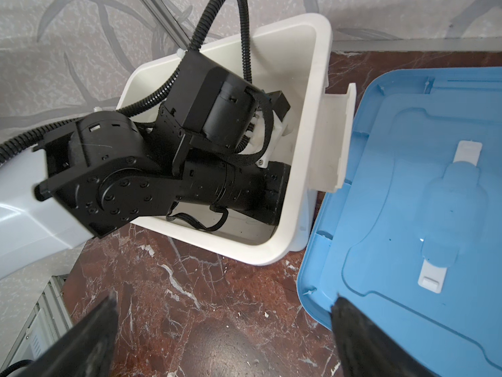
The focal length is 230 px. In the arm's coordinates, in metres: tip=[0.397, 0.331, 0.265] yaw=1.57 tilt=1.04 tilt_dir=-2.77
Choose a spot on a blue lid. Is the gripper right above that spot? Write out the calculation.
Blue lid: pixel (461, 216)
Spot straight below the gripper: (322, 300)
Gap right in the picture ≈ 0.157 m
Gap up in the picture ≈ 0.075 m
Picture right, in the arm's axes = (cos(yaw), sin(yaw)) = (cos(1.57), sin(1.57)) = (0.001, 1.000)
Picture up, in the arm's axes = (-sin(yaw), cos(yaw)) = (-1.000, 0.001)
Move = gap right · picture right + gap up · picture up = 0.157 · (0.001, 1.000) + 0.075 · (-1.000, 0.001) = (-0.075, 0.157) m
Goal = tip + move = (0.397, 0.331) + (-0.075, 0.157) = (0.322, 0.488) m
Length of the move = √((-0.075)² + 0.157²) = 0.174 m
Lined up (within 0.02 m)? 0.174 ≥ 0.02, so no
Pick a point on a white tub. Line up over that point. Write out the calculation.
White tub: pixel (289, 44)
Spot straight below the gripper: (322, 300)
Gap right in the picture ≈ 0.039 m (as if seen from straight overhead; perspective puts the point's pixel left of the landing spot)
Gap up in the picture ≈ 0.221 m
Picture right, in the arm's axes = (cos(yaw), sin(yaw)) = (cos(1.57), sin(1.57)) = (0.001, 1.000)
Picture up, in the arm's axes = (-sin(yaw), cos(yaw)) = (-1.000, 0.001)
Move = gap right · picture right + gap up · picture up = 0.039 · (0.001, 1.000) + 0.221 · (-1.000, 0.001) = (-0.221, 0.039) m
Goal = tip + move = (0.397, 0.331) + (-0.221, 0.039) = (0.176, 0.370) m
Length of the move = √((-0.221)² + 0.039²) = 0.224 m
Lined up to begin with (within 0.02 m)? 0.224 ≥ 0.02, so no
